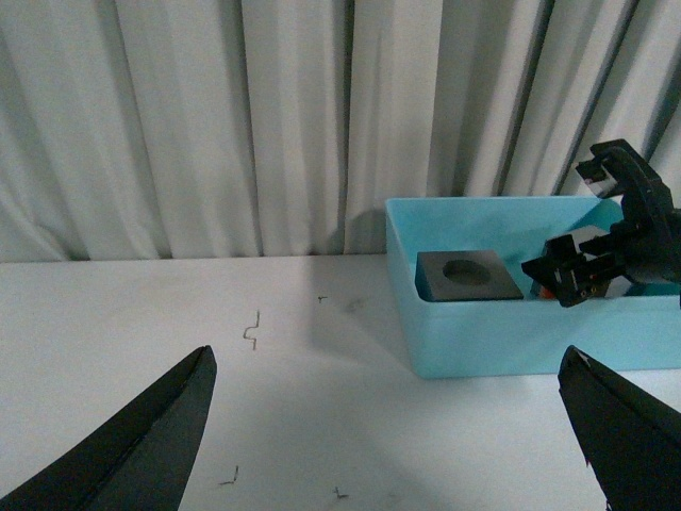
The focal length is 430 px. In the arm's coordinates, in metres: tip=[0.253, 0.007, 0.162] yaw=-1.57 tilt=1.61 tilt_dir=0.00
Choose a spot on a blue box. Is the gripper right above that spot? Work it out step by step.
Blue box: pixel (594, 324)
Spot straight below the gripper: below the image
Gap right in the image ≈ 0.232 m
Gap up in the image ≈ 0.238 m
Image right, in the arm's axes = (cos(yaw), sin(yaw)) = (cos(-1.57), sin(-1.57)) = (0.001, -1.000)
Image up, in the arm's axes = (-sin(yaw), cos(yaw)) = (1.000, 0.001)
Move = gap right · image right + gap up · image up = 0.232 · (0.001, -1.000) + 0.238 · (1.000, 0.001) = (0.238, -0.232) m
Goal = tip + move = (0.253, 0.007) + (0.238, -0.232) = (0.491, -0.225) m
Length of the move = √(0.238² + (-0.232)²) = 0.332 m
Lined up (within 0.02 m)? 0.332 ≥ 0.02, so no
